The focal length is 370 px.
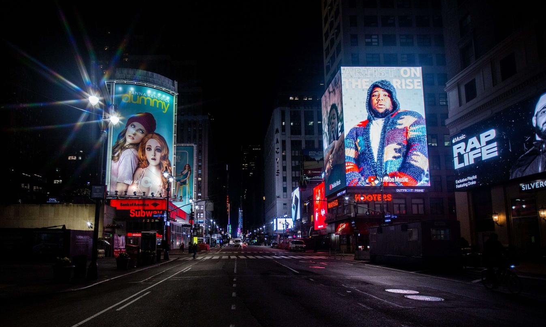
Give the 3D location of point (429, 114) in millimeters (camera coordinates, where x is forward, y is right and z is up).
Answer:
(65895, 27439, 8599)

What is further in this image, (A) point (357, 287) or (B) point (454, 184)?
(B) point (454, 184)

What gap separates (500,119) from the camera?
2931 cm

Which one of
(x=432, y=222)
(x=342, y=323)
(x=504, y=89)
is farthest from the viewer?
(x=504, y=89)

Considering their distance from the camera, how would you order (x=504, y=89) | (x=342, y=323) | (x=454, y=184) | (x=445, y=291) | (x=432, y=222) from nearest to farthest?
(x=342, y=323), (x=445, y=291), (x=432, y=222), (x=504, y=89), (x=454, y=184)

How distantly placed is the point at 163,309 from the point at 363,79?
55468 mm

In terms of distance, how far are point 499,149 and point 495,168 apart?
1595 millimetres

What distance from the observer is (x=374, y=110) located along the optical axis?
59.7 m

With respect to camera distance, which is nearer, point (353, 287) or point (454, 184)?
point (353, 287)

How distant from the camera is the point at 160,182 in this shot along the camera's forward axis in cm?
6178

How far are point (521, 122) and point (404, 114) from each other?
3284cm

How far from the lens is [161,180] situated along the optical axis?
62.0m

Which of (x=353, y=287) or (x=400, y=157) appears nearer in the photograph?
(x=353, y=287)

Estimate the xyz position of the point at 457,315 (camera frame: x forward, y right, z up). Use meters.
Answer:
(10.10, 4.97, -4.11)

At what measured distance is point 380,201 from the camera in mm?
60043

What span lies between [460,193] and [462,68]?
1197 centimetres

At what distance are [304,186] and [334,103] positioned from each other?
1015 inches

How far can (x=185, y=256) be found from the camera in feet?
166

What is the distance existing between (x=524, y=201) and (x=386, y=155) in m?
31.1

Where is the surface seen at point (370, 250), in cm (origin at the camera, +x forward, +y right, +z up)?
(3392, 881, -793)

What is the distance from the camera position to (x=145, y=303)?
12.7 m

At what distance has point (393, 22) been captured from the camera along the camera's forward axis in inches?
2724

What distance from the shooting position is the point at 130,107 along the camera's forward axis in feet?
199
